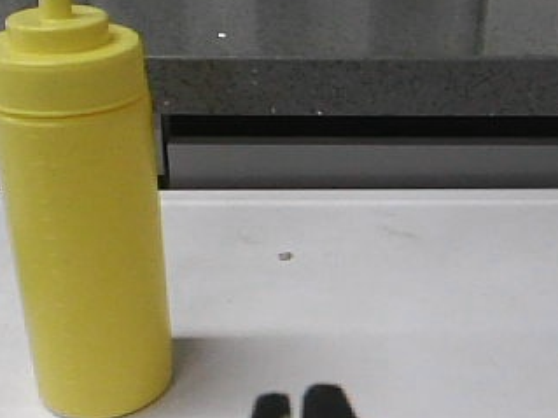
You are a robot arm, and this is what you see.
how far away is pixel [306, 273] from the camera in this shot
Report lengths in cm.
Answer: 49.4 cm.
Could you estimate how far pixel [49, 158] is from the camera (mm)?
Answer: 320 mm.
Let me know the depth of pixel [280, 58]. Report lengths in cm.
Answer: 54.9 cm.
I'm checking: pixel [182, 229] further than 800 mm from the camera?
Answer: No.
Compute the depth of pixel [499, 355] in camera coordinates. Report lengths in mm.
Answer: 421 mm.
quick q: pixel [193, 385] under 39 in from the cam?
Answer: Yes.
